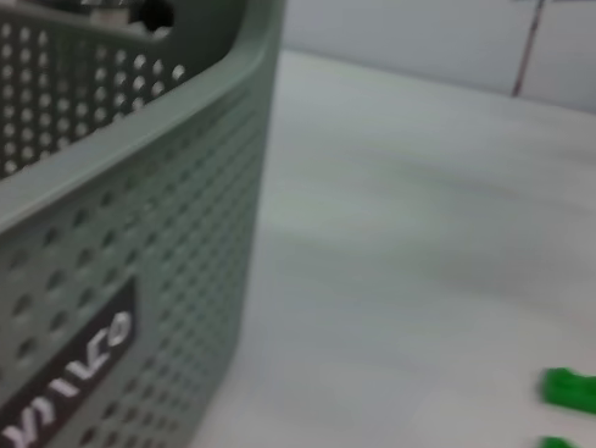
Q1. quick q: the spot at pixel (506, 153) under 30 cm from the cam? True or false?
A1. False

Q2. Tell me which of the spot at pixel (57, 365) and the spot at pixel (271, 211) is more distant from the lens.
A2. The spot at pixel (271, 211)

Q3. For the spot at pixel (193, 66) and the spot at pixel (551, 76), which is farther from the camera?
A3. The spot at pixel (551, 76)

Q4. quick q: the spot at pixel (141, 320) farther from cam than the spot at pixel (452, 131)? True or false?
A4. False

